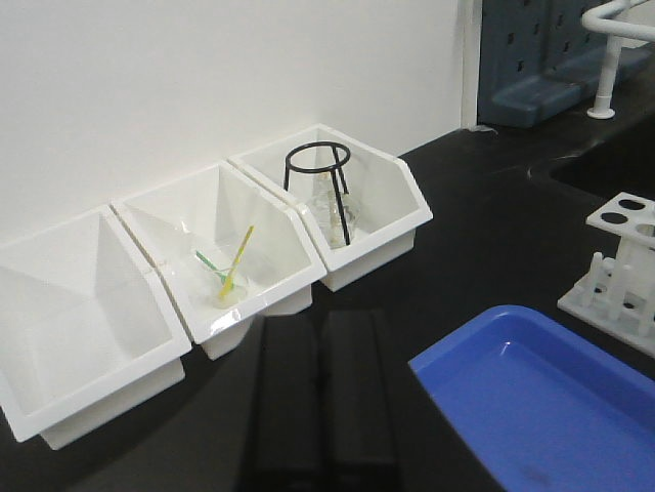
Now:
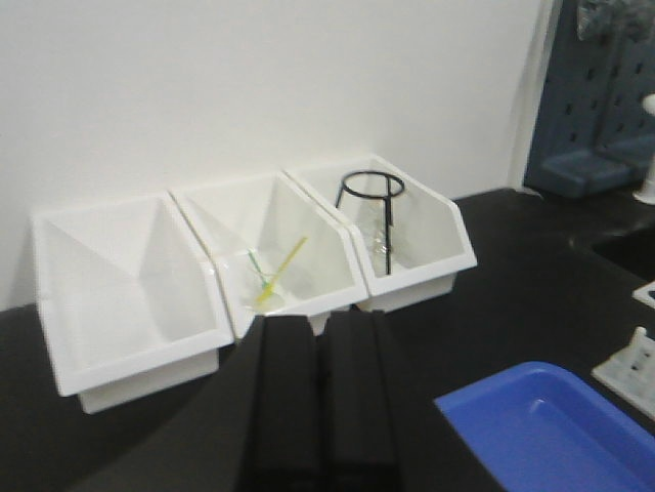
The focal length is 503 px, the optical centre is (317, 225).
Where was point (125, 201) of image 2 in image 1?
[64, 222]
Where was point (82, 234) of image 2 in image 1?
[27, 264]
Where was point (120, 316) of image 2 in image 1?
[83, 339]
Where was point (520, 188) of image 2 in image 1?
[474, 126]
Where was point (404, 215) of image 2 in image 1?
[358, 180]
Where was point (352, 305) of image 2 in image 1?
[313, 284]
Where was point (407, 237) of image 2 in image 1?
[363, 201]
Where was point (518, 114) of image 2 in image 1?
[458, 52]
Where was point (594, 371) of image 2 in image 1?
[559, 302]
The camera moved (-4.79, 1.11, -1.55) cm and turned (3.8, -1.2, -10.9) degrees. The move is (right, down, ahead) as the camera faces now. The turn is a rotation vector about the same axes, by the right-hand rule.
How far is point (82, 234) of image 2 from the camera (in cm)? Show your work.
Same point in image 1: (27, 264)
Lens distortion: small
Corrected for the turn = (27, 264) rotated by (-3.8, 1.2, 10.9) degrees = (35, 243)
Parallax in x = 35 − 82 = -47 px
Pixels from centre = 35 − 317 = -282 px
Depth = (focal length × move right − pixels from centre × move ahead) / parallax = (503 × (-4.79) − (-282) × (-1.55)) / (-47) = (-2409.37 − 437.1) / (-47) = -2846.47 / (-47) = 60.6 cm
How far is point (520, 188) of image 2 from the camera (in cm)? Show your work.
Same point in image 1: (474, 126)
Lens distortion: small
Corrected for the turn = (474, 126) rotated by (-3.8, 1.2, 10.9) degrees = (497, 192)
Parallax in x = 497 − 520 = -23 px
Pixels from centre = 497 − 317 = 180 px
Depth = (focal length × move right − pixels from centre × move ahead) / parallax = (503 × (-4.79) − 180 × (-1.55)) / (-23) = (-2409.37 − (-279)) / (-23) = -2130.37 / (-23) = 92.6 cm
